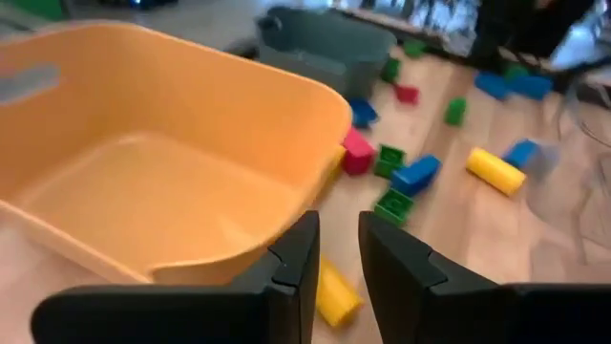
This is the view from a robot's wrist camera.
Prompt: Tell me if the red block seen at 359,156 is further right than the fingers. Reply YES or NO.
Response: YES

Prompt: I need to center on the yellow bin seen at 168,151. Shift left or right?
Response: Left

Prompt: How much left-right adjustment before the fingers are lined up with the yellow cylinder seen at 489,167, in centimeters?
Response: 20.5 centimeters to the right

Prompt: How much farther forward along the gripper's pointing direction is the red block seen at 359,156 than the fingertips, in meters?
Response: 0.235 meters

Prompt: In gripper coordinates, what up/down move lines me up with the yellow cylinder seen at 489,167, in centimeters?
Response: 6.3 centimeters down

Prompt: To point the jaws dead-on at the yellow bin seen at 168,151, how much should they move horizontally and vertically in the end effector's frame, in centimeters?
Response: 16.9 centimeters to the left, 3.9 centimeters down

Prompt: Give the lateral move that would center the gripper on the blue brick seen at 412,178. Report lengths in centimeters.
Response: 9.8 centimeters to the right

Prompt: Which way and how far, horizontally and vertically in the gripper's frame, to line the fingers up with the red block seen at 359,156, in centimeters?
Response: 4.6 centimeters to the right, 4.3 centimeters down

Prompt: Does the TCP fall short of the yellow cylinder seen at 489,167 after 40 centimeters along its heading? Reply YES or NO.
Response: NO

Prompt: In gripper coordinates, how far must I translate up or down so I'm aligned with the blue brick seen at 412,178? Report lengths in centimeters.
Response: 5.8 centimeters down

